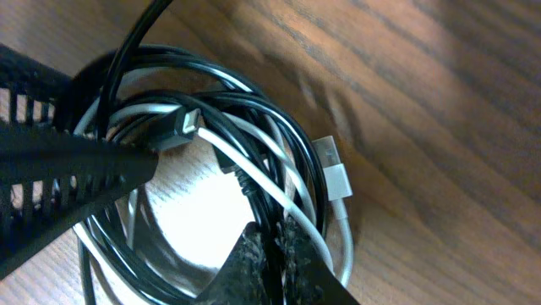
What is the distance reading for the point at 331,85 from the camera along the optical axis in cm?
11.8

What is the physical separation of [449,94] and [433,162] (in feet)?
0.092

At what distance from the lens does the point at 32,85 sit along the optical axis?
9.9 cm

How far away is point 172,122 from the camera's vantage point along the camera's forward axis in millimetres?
103

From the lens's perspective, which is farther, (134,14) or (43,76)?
(134,14)

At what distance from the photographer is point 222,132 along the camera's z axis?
9.9 cm

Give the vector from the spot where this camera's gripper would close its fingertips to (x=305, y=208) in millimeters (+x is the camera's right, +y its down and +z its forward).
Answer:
(14, -13, 8)

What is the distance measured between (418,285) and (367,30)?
110mm

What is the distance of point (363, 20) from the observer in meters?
0.114

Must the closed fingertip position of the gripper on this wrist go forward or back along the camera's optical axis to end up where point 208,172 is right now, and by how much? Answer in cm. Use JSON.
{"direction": "forward", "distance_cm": 3.5}

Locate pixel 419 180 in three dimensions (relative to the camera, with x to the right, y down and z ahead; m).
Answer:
(0.063, 0.012, 0.113)

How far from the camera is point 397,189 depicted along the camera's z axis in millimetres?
115

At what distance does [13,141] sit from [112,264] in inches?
3.20

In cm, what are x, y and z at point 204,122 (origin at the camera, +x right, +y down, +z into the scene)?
(-2.3, -1.1, 10.1)

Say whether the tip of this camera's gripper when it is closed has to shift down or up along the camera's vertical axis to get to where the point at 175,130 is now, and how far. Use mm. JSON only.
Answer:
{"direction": "up", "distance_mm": 42}

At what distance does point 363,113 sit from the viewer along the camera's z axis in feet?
0.381

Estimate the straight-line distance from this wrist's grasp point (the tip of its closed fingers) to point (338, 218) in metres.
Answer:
0.038

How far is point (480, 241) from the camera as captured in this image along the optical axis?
0.362 ft

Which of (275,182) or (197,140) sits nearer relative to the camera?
(275,182)

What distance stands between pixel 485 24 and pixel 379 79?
4.4 cm

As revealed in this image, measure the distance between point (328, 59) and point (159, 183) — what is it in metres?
0.098

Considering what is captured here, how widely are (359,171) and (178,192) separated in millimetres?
85

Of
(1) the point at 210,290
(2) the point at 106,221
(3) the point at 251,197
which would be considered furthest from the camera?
(2) the point at 106,221

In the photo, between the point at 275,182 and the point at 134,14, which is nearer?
the point at 275,182

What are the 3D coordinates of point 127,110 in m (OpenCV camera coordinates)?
(-0.055, -0.016, 0.107)

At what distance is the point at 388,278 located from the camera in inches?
4.64

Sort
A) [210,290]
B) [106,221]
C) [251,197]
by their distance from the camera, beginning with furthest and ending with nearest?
[106,221]
[251,197]
[210,290]
